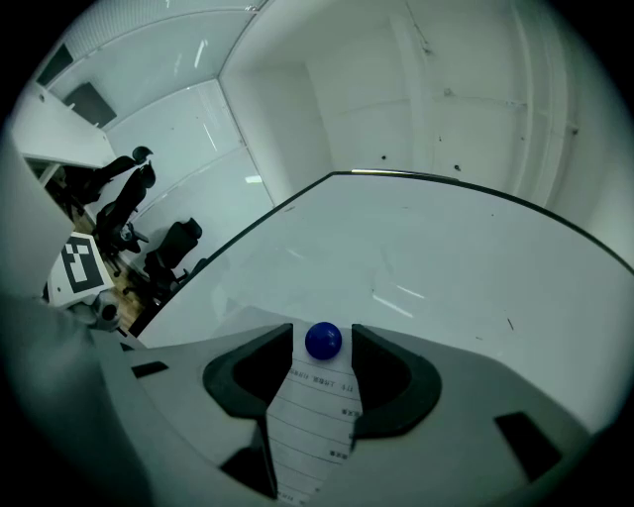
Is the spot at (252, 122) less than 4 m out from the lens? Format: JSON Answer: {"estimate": true}
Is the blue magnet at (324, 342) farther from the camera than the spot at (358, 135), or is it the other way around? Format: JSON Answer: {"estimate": "spot at (358, 135)"}
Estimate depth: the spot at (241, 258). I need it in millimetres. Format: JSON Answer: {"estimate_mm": 238}
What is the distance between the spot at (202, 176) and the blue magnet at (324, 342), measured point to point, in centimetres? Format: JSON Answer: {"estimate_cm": 255.7}
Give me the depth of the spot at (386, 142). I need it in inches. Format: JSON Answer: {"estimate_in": 73.8}
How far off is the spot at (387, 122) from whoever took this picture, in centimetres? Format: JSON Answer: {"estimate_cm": 164.4}
